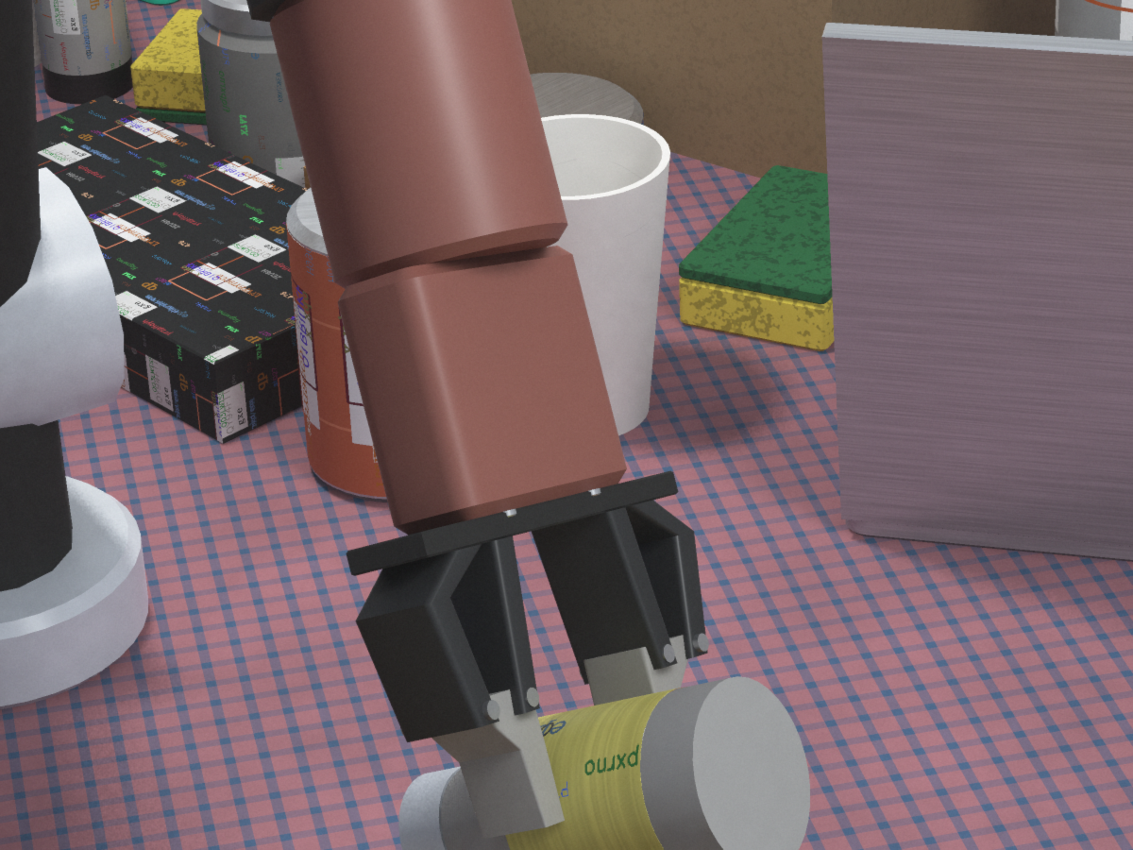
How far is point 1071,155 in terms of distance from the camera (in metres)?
1.111

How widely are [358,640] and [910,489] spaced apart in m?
0.207

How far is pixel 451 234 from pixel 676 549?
0.353ft

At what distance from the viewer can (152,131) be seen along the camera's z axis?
4.872ft

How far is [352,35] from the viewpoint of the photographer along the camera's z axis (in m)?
0.781

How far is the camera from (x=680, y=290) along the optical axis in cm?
138.1

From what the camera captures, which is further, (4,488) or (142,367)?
(142,367)

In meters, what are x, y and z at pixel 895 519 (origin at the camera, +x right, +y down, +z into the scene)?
(0.120, 0.035, 1.235)

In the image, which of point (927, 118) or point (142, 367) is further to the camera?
point (142, 367)

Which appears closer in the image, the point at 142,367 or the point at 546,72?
the point at 142,367

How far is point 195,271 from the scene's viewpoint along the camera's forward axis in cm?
136.9

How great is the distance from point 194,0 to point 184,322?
16.28 inches

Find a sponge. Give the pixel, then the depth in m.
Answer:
[767, 265], 1.372 m

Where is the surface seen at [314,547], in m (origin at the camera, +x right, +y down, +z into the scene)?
(-0.094, 0.045, 1.254)

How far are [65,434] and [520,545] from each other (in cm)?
20.3

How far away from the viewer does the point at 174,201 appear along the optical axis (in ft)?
4.673

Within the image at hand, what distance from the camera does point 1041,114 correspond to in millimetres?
1103

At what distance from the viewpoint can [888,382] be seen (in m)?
1.193
